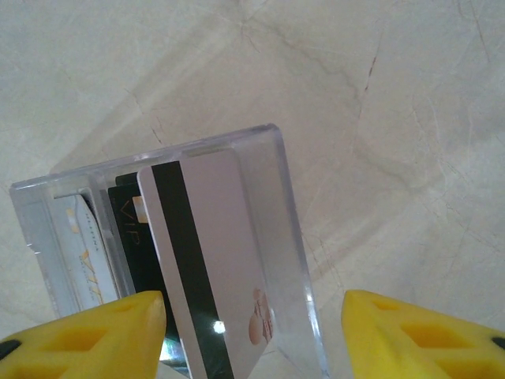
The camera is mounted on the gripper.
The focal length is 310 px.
Teleop check — nudging the hand 44 millimetres forward, would it still be short of the black card at pixel (x=134, y=237)? Reply YES or NO.
Answer: NO.
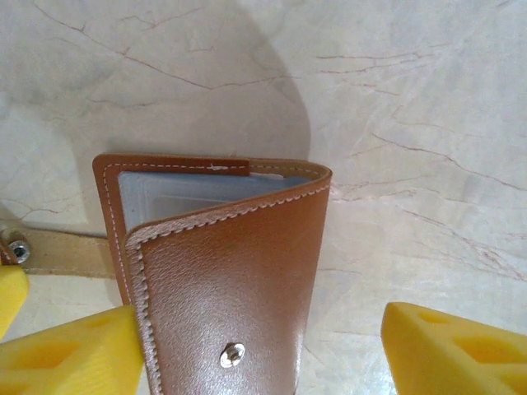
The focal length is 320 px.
Teleop check — nudging the hand 62 millimetres forward, would it still be short of the pockets at pixel (x=190, y=193)? Reply YES or NO.
Answer: NO.
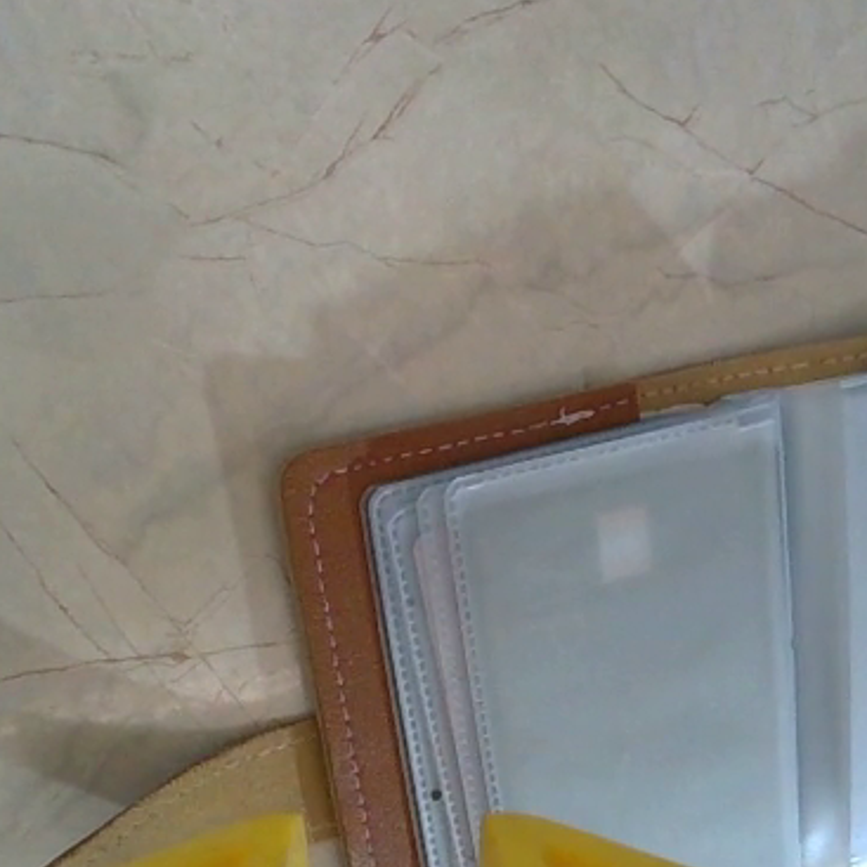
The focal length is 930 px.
Teleop check — nudging the hand 100 millimetres forward, would it still be short of the holder at pixel (x=353, y=721)? Reply YES or NO.
Answer: NO.
